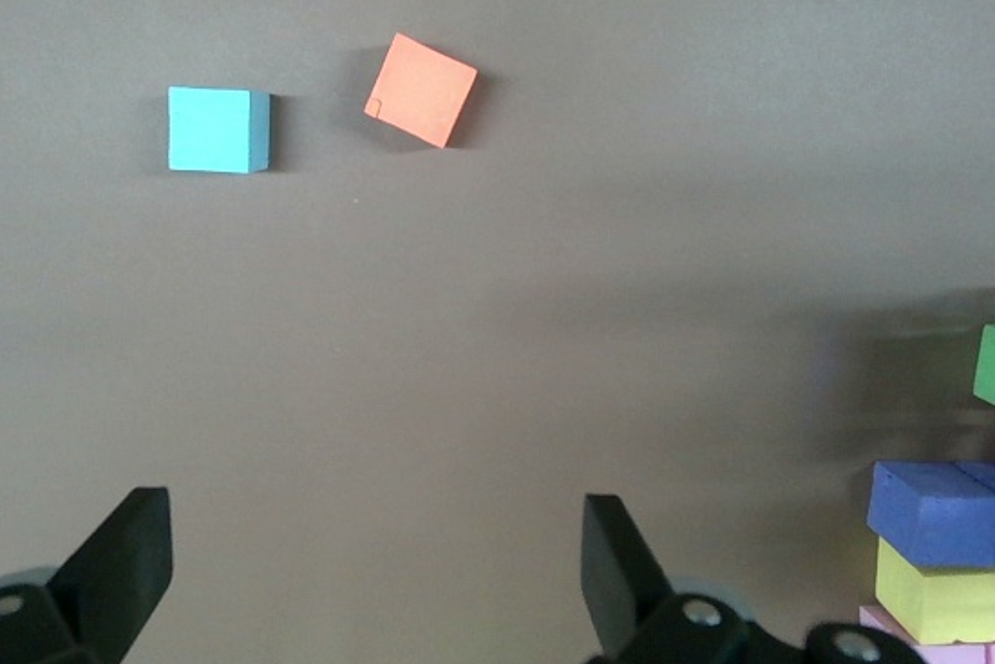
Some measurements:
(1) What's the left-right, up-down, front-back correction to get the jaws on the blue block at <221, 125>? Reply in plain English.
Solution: In the end effector's own frame, reaching the blue block at <221, 125> takes a move of 0.133m to the left, 0.131m up and 0.349m forward.
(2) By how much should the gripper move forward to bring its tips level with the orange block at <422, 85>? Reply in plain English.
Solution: The gripper's remaining advance to be level with the orange block at <422, 85> is 0.344m.
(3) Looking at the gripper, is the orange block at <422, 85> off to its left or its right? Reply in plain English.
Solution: Measured against the claw, the orange block at <422, 85> lies right.
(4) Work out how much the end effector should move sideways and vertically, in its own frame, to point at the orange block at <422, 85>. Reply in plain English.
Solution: The alignment correction needed for the orange block at <422, 85> in the gripper frame is 0.010m to the right and 0.158m up.
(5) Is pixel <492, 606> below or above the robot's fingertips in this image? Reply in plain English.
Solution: Pixel <492, 606> appears below the robot's fingertips in the image.
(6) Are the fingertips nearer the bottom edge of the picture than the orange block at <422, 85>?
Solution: Yes.
